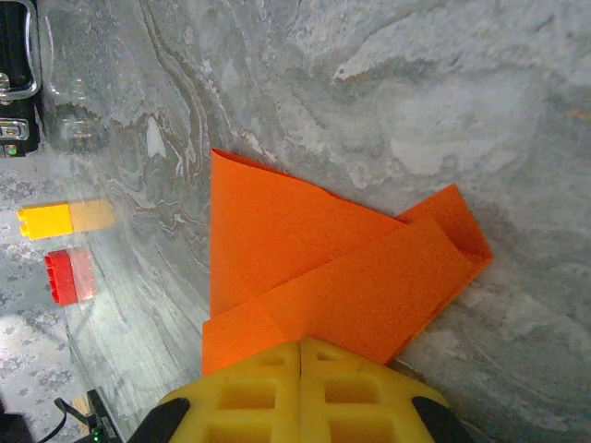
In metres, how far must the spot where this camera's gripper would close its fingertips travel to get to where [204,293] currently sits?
0.064

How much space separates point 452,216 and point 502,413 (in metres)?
0.034

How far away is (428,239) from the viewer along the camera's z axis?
0.206 feet

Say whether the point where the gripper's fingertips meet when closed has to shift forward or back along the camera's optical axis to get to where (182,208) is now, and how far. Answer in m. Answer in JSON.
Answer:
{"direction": "forward", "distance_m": 0.054}

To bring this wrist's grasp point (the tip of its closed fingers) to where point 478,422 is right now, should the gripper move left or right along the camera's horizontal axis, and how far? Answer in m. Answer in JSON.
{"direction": "right", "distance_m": 0.031}

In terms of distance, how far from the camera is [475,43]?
0.053m

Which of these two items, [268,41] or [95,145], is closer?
[268,41]

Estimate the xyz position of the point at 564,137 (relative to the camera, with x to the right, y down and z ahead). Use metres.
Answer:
(0.035, -0.011, 0.047)

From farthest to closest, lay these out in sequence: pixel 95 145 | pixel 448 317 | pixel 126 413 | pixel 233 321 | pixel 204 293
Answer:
pixel 126 413, pixel 95 145, pixel 204 293, pixel 233 321, pixel 448 317

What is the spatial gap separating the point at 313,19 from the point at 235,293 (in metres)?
0.082

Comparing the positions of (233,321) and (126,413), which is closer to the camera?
(233,321)

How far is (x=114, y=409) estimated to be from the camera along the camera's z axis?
0.387m

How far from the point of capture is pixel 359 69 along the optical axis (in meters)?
0.069

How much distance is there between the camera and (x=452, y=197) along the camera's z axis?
59 mm

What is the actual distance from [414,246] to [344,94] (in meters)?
0.033

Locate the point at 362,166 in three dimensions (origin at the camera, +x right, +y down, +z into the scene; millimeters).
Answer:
(13, -11, 73)

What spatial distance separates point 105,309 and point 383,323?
1.021ft

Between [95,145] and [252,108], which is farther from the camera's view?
[95,145]

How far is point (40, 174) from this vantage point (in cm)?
53.8

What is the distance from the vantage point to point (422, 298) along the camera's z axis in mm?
66

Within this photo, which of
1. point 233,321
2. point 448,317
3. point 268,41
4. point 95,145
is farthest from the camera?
point 95,145

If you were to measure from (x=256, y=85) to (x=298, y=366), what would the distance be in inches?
2.76

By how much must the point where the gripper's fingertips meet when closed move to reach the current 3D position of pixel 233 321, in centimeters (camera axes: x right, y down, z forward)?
(-2.3, -0.2, 2.8)

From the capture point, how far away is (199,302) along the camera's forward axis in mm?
151

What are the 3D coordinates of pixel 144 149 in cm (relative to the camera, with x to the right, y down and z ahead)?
(-7.1, -3.4, 16.8)

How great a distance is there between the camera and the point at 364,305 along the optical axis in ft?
0.248

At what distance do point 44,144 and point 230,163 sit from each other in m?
0.450
